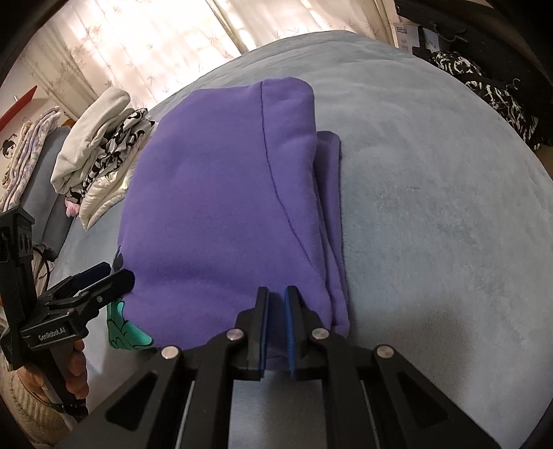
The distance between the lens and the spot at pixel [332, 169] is 19cm.
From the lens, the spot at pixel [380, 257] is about 14cm away.
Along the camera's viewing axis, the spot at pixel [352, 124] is 23cm out.
